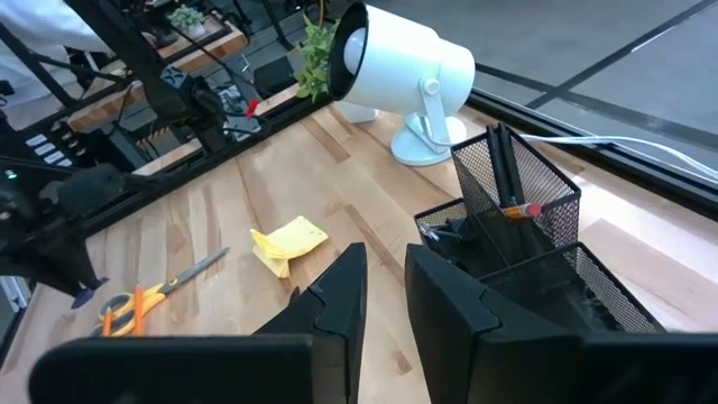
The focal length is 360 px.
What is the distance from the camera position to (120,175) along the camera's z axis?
1.269ft

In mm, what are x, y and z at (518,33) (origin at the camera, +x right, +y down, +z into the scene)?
(1137, -1163, 2549)

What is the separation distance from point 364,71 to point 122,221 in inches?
21.17

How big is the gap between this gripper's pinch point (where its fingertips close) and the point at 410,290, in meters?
0.012

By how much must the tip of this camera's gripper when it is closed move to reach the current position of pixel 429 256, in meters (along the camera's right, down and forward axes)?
(0.008, -0.003, -0.014)

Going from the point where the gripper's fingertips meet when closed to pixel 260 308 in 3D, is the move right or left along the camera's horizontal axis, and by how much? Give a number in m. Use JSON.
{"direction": "left", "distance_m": 0.115}

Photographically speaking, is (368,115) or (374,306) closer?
(374,306)

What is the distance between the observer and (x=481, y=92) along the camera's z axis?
0.524m

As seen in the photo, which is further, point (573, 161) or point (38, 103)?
point (38, 103)

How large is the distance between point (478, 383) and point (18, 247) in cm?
45.4

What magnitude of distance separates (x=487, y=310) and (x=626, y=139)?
38.8cm

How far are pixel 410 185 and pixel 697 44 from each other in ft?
7.345

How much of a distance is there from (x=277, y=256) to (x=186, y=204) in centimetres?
29.5

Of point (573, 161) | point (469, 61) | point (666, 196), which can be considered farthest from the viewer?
point (469, 61)

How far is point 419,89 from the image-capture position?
400mm

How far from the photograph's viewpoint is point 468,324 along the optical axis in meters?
0.064

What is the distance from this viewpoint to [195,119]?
0.632 meters

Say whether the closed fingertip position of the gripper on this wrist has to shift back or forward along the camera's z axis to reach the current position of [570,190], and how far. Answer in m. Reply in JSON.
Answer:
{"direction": "forward", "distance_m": 0.134}

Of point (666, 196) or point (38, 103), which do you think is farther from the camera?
point (38, 103)

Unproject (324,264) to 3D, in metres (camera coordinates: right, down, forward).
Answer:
(-0.037, 0.074, 0.409)

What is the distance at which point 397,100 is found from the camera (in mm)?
411

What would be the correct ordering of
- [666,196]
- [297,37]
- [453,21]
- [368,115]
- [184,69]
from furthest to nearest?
[297,37], [453,21], [184,69], [368,115], [666,196]

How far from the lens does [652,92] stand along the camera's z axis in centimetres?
166.4

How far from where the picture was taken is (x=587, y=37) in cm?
220.0

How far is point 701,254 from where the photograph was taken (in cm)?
27.9

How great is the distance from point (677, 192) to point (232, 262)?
1.545 ft

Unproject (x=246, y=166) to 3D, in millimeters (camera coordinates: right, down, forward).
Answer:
(-196, -56, 641)
